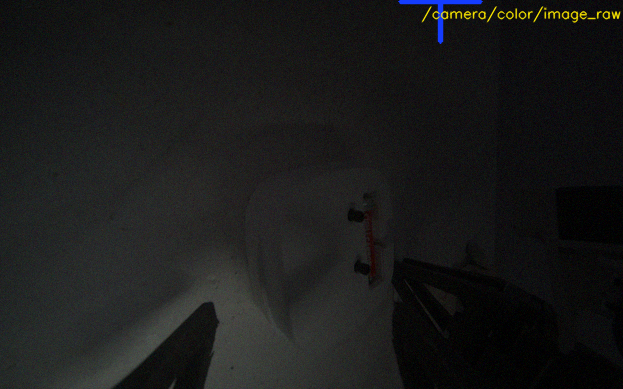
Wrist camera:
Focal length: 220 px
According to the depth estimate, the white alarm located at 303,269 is 4.0 in from the camera.
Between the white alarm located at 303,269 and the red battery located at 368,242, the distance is 2.1 in.
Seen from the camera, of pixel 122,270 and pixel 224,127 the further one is pixel 224,127.
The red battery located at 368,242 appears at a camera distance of 5.3 in.
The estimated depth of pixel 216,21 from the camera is 4.3 in.
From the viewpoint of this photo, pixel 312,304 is 4.2 in away.
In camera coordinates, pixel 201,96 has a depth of 4.2 in.
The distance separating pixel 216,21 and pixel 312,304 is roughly 5.5 in.
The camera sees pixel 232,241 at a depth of 4.7 in.
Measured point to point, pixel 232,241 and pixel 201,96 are 2.8 in apart.
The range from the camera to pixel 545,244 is 5.3 in.
